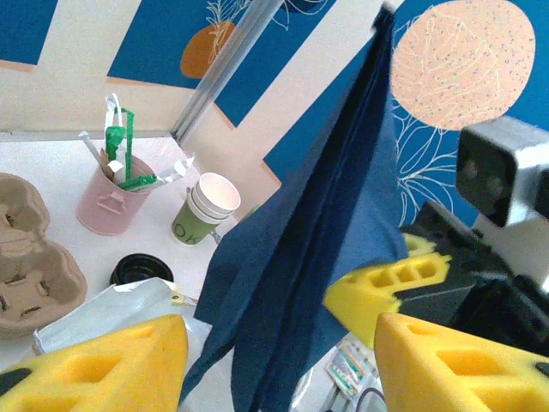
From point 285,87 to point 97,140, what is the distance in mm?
432

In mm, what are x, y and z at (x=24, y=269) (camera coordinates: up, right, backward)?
(-80, -313, -416)

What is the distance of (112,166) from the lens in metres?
0.433

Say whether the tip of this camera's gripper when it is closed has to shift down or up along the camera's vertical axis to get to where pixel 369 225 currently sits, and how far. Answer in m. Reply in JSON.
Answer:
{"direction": "up", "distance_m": 0.025}

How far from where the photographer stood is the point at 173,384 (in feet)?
0.275

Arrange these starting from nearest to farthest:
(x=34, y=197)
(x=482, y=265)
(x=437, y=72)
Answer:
(x=482, y=265)
(x=34, y=197)
(x=437, y=72)

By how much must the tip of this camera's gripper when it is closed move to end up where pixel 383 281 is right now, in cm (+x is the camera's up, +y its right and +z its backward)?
(-0.3, 5.2, -7.3)

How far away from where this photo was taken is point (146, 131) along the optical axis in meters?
0.862

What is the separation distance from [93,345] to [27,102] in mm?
684

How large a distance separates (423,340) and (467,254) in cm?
11.8

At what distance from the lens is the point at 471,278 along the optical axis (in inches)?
6.15

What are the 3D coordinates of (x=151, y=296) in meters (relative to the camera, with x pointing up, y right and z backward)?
(-0.075, -0.102, -0.277)

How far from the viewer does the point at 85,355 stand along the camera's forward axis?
0.233 ft

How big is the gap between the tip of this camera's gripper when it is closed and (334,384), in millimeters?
692

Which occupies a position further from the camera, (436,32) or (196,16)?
(196,16)

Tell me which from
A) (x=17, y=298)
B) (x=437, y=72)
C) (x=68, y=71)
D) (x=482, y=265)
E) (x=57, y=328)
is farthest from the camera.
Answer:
(x=437, y=72)

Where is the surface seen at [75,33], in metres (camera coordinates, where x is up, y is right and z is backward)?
(0.281, -0.327, -0.546)

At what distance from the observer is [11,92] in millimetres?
554

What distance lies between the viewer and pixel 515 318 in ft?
0.512

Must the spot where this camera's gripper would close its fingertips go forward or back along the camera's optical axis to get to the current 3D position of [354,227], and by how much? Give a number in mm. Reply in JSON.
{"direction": "forward", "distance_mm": 72}

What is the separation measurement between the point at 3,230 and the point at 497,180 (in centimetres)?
54.1

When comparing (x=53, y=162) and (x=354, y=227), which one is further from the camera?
(x=53, y=162)

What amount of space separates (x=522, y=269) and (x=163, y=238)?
0.595 meters

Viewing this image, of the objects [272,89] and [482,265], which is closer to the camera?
[482,265]

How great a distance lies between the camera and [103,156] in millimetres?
452

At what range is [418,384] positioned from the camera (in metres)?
0.067
